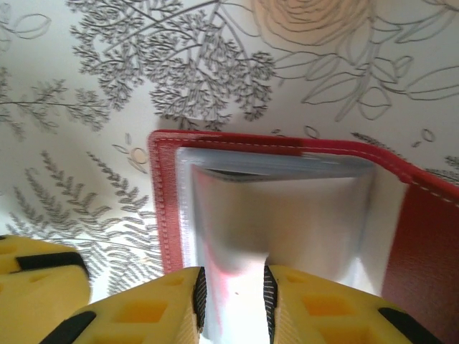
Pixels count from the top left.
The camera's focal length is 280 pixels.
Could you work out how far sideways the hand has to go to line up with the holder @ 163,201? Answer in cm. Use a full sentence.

The side-to-side move that centers the gripper on the holder @ 163,201 is 3.1 cm to the left.

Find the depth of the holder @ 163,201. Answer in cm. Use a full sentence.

The z-distance from the camera to the holder @ 163,201 is 12.3 cm.

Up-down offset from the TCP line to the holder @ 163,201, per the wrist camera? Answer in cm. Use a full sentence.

Aligning the fingers with the holder @ 163,201, as seen in the wrist camera, takes a vertical move of 0.8 cm up.

